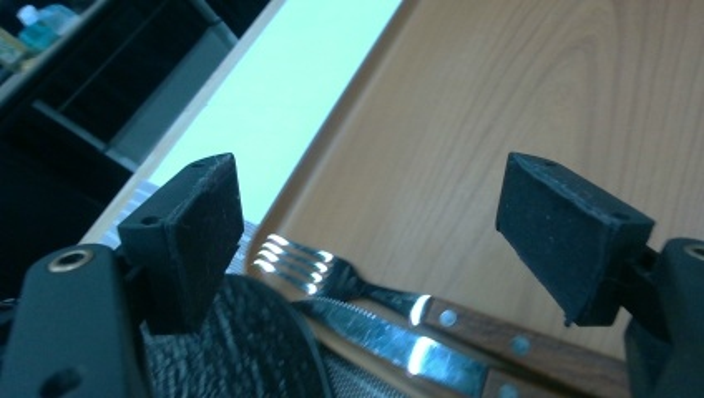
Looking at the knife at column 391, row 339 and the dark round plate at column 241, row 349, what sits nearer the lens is the knife.
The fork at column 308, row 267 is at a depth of 8 inches.
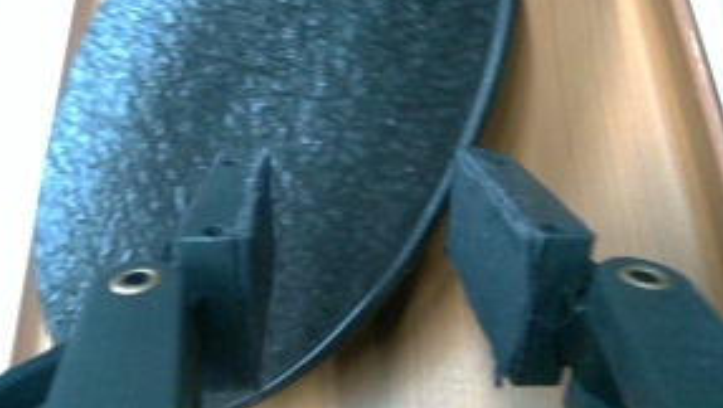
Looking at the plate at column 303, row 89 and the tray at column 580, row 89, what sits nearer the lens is the tray.
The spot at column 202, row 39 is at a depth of 8 inches.
